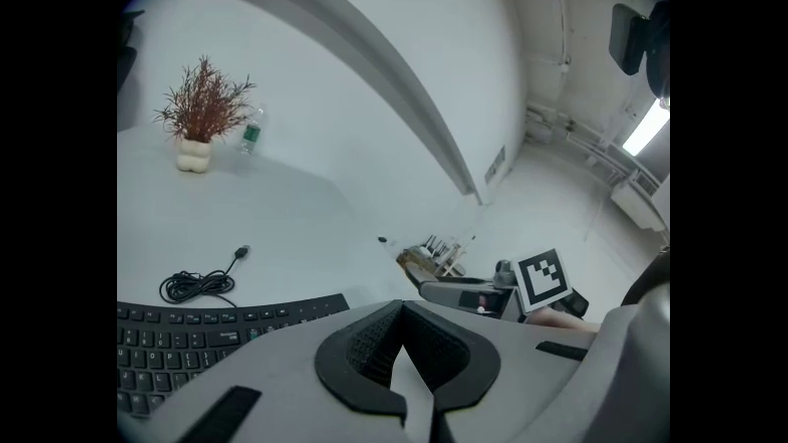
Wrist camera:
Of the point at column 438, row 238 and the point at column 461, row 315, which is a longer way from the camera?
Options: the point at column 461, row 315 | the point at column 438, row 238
the point at column 438, row 238
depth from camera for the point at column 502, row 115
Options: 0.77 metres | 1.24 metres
1.24 metres
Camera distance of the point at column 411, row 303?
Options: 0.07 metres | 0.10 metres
0.10 metres
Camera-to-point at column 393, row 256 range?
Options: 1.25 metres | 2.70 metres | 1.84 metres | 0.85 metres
1.84 metres
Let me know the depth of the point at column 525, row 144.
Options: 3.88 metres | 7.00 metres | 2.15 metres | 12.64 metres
2.15 metres
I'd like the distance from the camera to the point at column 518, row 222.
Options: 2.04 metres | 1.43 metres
2.04 metres
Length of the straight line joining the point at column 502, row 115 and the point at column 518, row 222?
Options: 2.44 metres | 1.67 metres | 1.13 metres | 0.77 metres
1.67 metres
